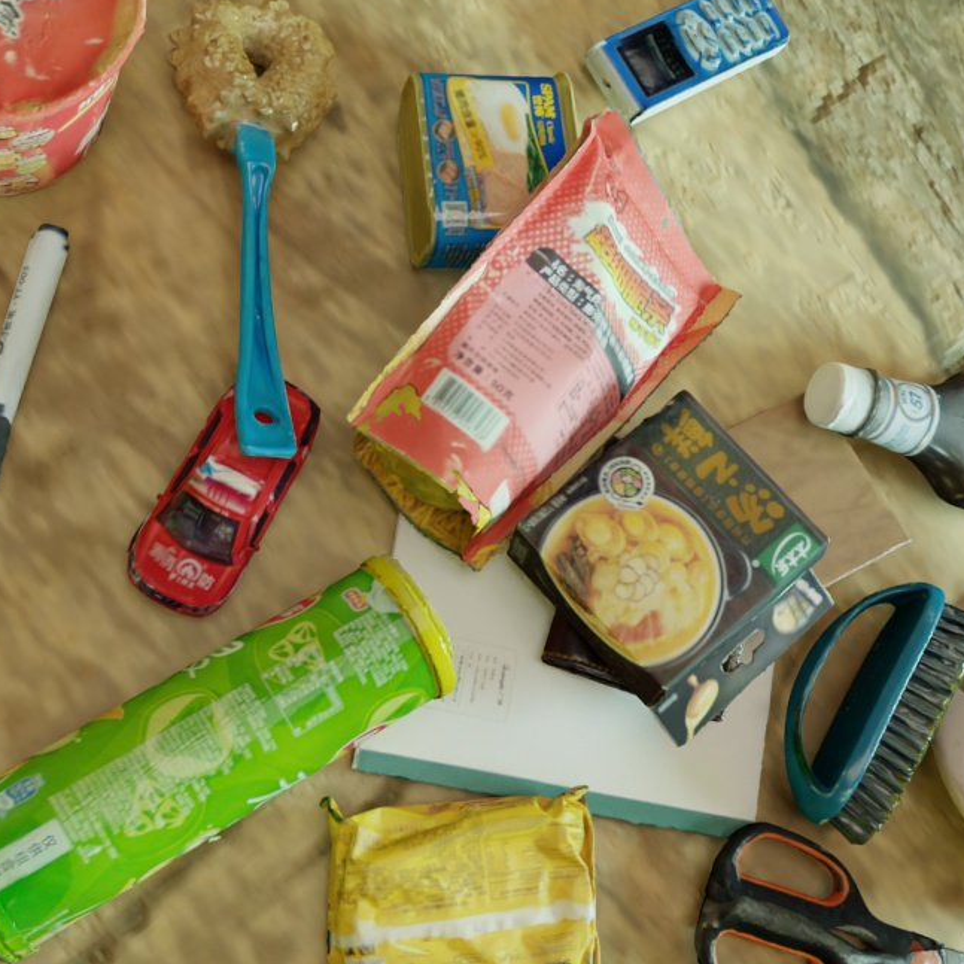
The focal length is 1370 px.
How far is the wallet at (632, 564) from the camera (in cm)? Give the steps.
Edges: (567, 506), (704, 641)
Real size ≈ 9.6 cm
Size in the image = sqrt((704 - 567)^2 + (641 - 506)^2) = 192 px
Depth = focal length * real size / size in the image = 1370 * 9.6 / 192 = 68.5 cm
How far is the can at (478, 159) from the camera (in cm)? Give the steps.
Edges: (463, 74), (463, 269)
Real size ≈ 10.1 cm
Size in the image = 269 - 74 = 195 px
Depth = focal length * real size / size in the image = 1370 * 10.1 / 195 = 71.0 cm
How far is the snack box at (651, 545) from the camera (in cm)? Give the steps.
Edges: (583, 469), (770, 667)
Real size ≈ 13.0 cm
Size in the image = sqrt((770 - 583)^2 + (667 - 469)^2) = 272 px
Depth = focal length * real size / size in the image = 1370 * 13.0 / 272 = 65.5 cm
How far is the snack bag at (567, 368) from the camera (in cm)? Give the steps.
Edges: (670, 204), (392, 502)
Real size ≈ 19.6 cm
Size in the image = sqrt((670 - 392)^2 + (502 - 204)^2) = 408 px
Depth = focal length * real size / size in the image = 1370 * 19.6 / 408 = 65.8 cm
